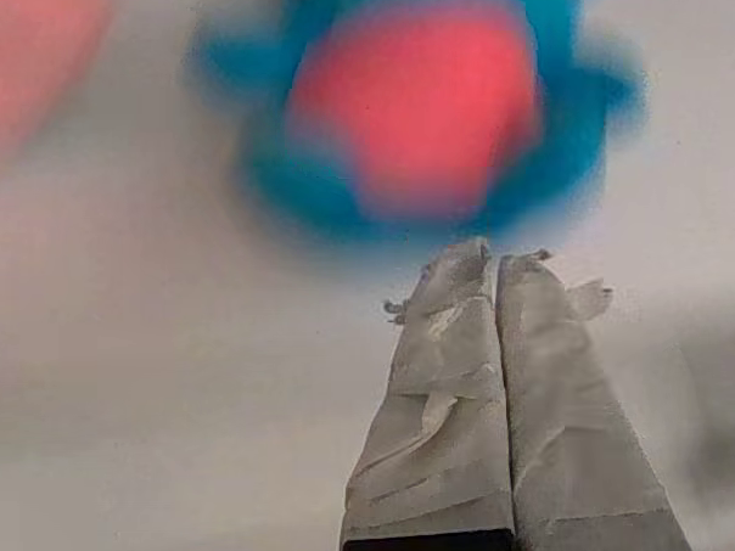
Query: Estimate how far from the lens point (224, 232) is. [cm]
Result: Looks like 29.0 centimeters.
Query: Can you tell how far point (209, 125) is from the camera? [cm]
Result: Around 31.1 centimeters.
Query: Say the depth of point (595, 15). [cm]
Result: Approximately 38.7 centimeters.
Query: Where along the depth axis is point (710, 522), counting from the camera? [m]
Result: Its depth is about 0.829 meters.
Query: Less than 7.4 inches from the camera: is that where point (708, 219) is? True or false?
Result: False.
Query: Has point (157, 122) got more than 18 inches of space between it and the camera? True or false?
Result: False.
